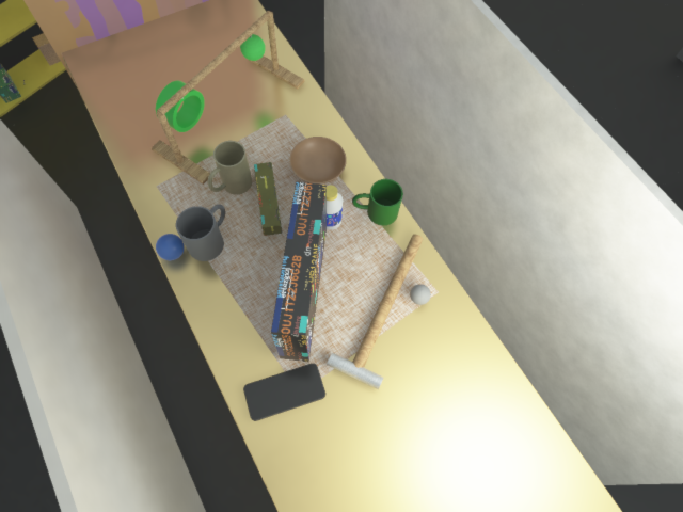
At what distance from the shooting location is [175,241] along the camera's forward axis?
1.071 m

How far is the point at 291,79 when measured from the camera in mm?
1309

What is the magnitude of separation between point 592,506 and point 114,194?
1.734 m

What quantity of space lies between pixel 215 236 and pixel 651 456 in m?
1.122

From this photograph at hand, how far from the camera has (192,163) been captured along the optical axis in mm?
1196

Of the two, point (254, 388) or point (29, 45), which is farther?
point (29, 45)

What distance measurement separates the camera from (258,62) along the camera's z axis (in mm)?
1329

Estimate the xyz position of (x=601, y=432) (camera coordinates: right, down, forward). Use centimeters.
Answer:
(68.7, 46.7, 137.3)

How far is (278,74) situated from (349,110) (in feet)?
2.072

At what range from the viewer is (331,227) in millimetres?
1139

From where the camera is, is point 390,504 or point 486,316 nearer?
point 390,504

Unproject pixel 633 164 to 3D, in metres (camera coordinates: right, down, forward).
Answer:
(0.506, -0.158, 0.901)

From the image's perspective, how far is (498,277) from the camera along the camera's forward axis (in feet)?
4.870

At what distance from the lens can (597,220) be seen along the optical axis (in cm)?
102.4

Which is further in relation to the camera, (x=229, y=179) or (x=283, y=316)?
(x=229, y=179)

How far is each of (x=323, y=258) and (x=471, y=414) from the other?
16.99 inches

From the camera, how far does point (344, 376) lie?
101.7cm
